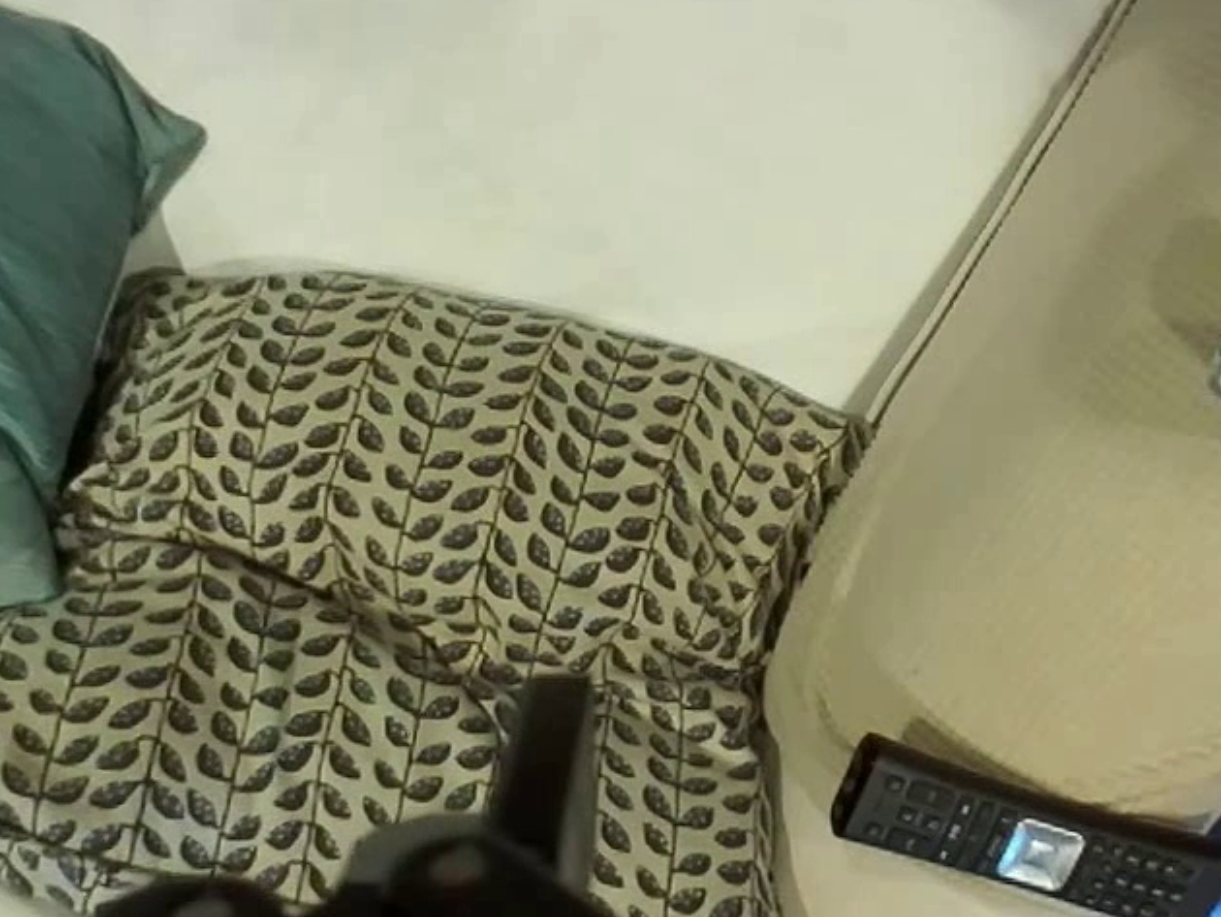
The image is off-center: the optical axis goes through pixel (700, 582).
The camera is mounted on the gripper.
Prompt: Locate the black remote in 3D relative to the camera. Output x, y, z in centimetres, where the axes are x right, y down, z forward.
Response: (10.3, 10.5, 64.9)

